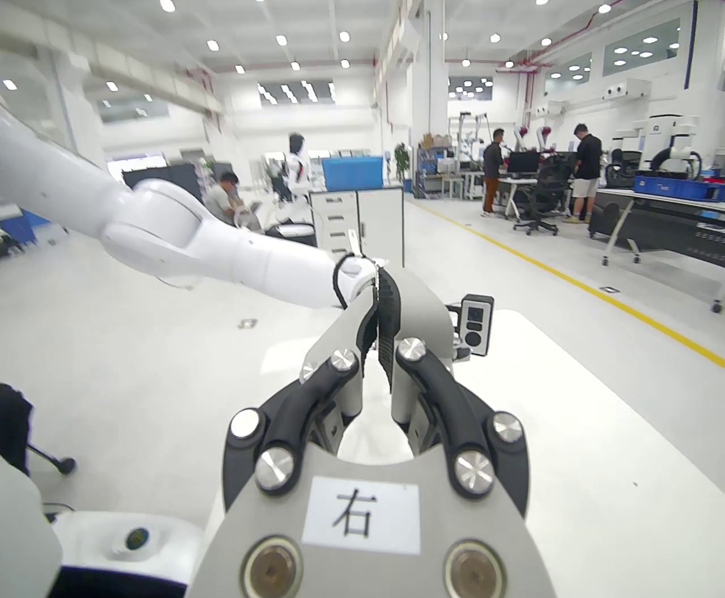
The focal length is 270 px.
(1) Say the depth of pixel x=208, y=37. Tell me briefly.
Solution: From the lens, pixel x=208, y=37 is about 4.7 meters away.
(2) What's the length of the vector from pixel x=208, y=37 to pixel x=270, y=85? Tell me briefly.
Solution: The Euclidean distance from pixel x=208, y=37 to pixel x=270, y=85 measures 1.5 meters.
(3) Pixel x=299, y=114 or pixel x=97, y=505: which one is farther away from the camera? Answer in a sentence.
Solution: Between pixel x=299, y=114 and pixel x=97, y=505, the more distant from the lens is pixel x=299, y=114.
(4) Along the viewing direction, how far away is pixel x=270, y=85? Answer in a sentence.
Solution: As far as I can tell, pixel x=270, y=85 is 6.0 meters from the camera.
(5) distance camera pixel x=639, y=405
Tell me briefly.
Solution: Pixel x=639, y=405 lies at roughly 1.2 meters from the camera.
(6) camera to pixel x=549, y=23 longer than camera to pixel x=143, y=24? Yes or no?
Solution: yes
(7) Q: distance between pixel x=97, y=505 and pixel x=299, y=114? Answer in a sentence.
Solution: The direct distance between pixel x=97, y=505 and pixel x=299, y=114 works out to 7.1 meters.
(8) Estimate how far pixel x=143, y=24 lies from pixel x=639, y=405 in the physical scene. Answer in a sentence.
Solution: The real-world distance between pixel x=639, y=405 and pixel x=143, y=24 is approximately 7.7 meters.
